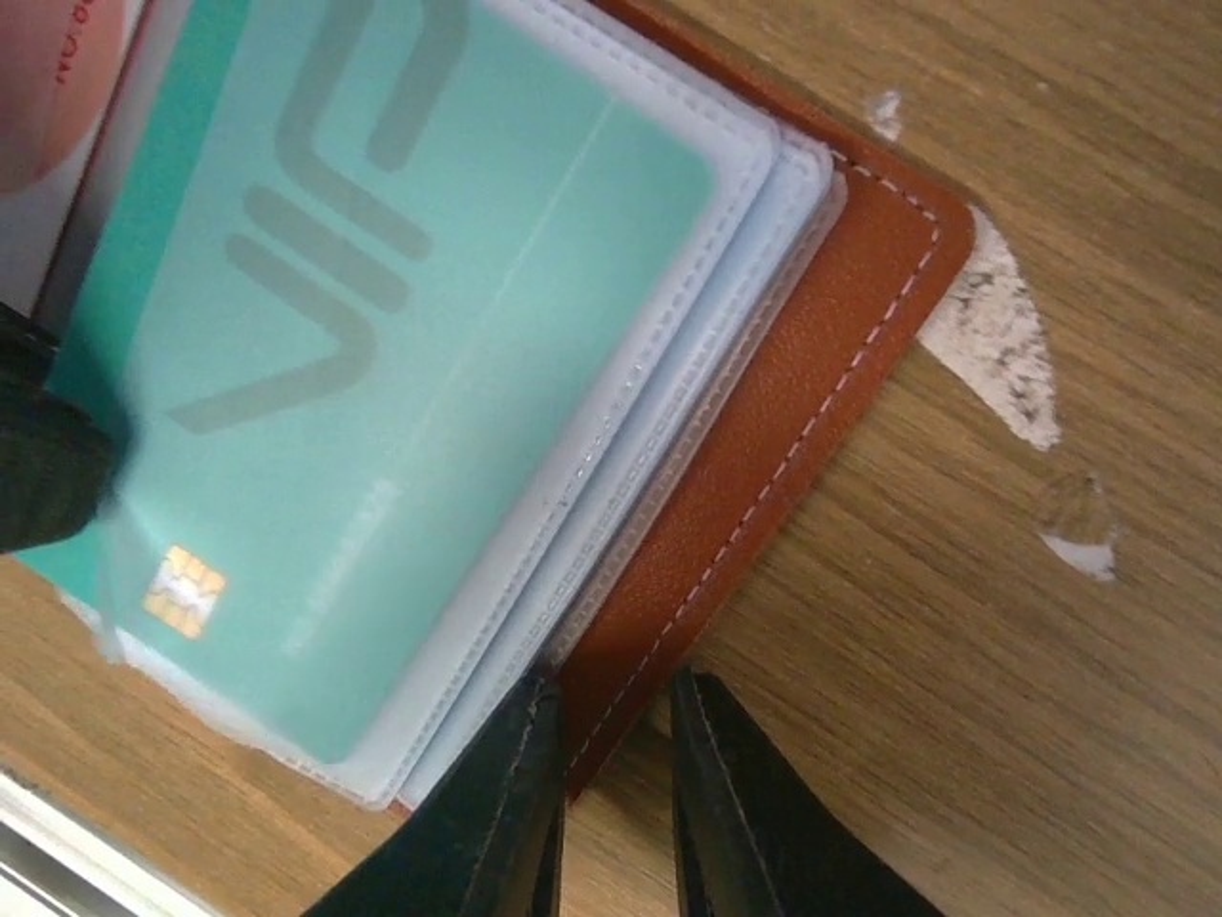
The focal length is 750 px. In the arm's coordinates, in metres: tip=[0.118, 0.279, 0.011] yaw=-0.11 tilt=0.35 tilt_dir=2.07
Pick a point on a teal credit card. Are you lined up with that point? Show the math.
Teal credit card: at (392, 230)
Going straight down, the gripper lands at: (617, 718)
Offset right in the image ≈ -0.021 m
Offset up in the image ≈ 0.060 m
Image right, in the arm's axes = (cos(yaw), sin(yaw)) = (cos(-0.11), sin(-0.11)) = (0.994, -0.110)
Image up, in the arm's axes = (-sin(yaw), cos(yaw)) = (0.110, 0.994)
Move = offset right * image right + offset up * image up = -0.021 * (0.994, -0.110) + 0.060 * (0.110, 0.994) = (-0.014, 0.062) m
New position = tip + move = (0.118, 0.279) + (-0.014, 0.062) = (0.104, 0.341) m
Distance to move = sqrt((-0.014)^2 + 0.062^2) = 0.064 m
Lined up (within 0.02 m)? 0.064 >= 0.02, so no
